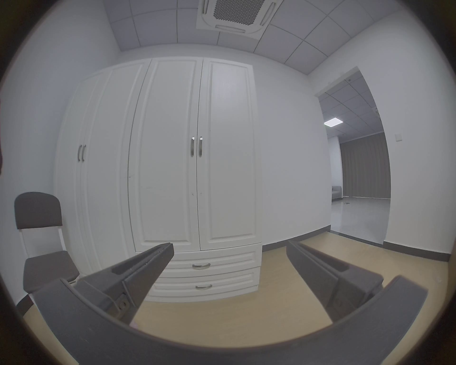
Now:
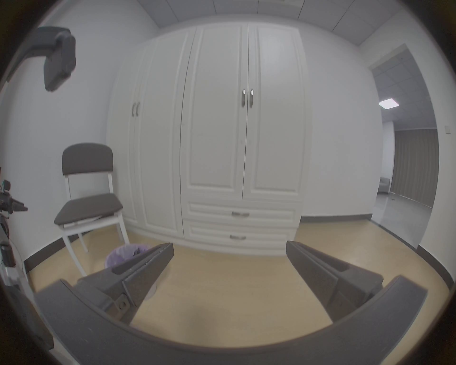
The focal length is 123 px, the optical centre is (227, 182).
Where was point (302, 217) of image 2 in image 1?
[264, 247]
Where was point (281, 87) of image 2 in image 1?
[231, 133]
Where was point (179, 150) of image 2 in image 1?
[128, 204]
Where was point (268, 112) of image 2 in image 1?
[218, 160]
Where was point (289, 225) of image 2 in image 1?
[252, 265]
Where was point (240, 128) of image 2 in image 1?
[191, 180]
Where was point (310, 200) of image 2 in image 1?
[270, 229]
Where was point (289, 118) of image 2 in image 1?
[240, 164]
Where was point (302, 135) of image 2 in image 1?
[253, 180]
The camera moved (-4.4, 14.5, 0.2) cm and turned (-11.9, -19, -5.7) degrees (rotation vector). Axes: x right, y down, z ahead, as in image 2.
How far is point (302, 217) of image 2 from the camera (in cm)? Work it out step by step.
In image 1: (264, 247)
Lens distortion: too large to triangulate
Depth by eye ≈ 127.2 cm
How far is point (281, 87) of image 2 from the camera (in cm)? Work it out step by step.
In image 1: (231, 133)
Lens distortion: too large to triangulate
Depth by eye ≈ 58.2 cm
